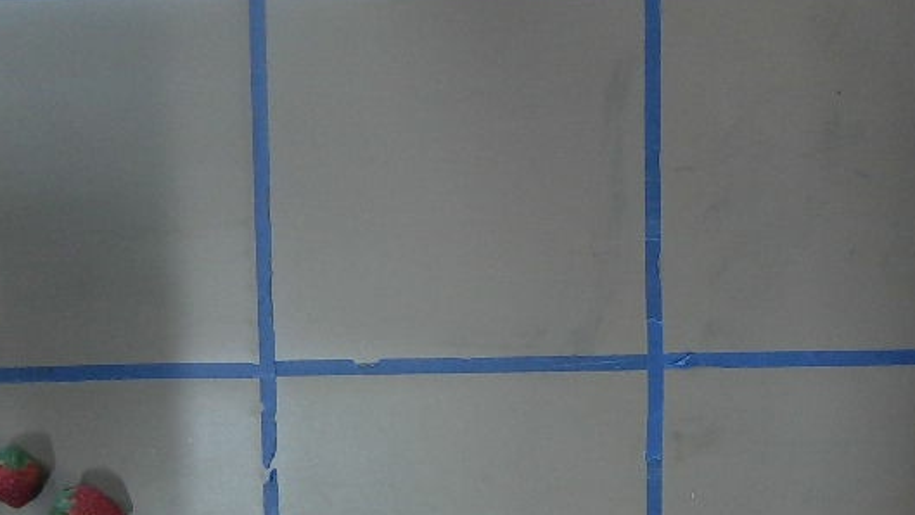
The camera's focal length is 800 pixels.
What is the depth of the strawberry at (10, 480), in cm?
45.9
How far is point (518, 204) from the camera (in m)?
0.500
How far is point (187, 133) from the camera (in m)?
0.496
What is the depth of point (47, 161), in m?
0.497
